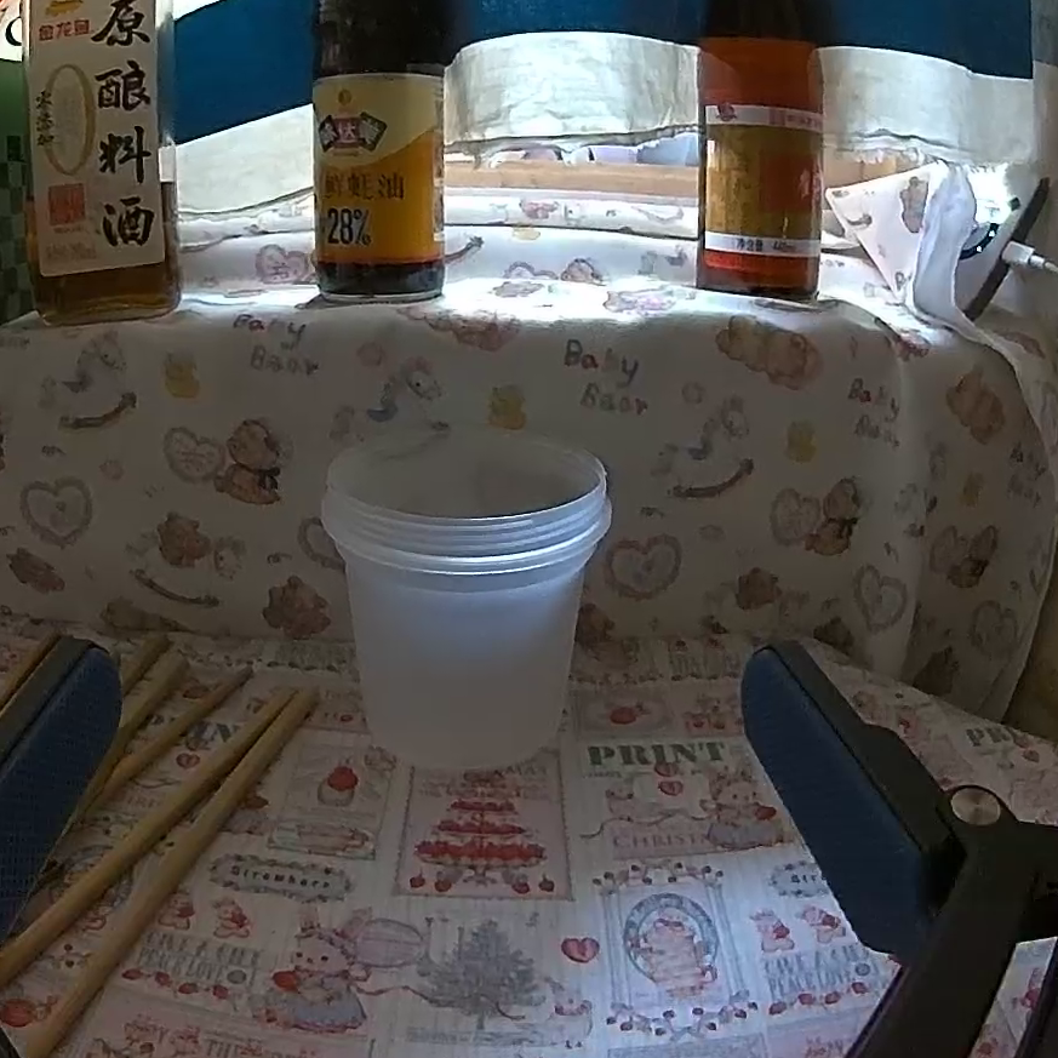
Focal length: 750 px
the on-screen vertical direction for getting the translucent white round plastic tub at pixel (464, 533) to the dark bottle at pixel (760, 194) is up
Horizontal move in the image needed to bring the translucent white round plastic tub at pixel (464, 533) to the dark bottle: right.
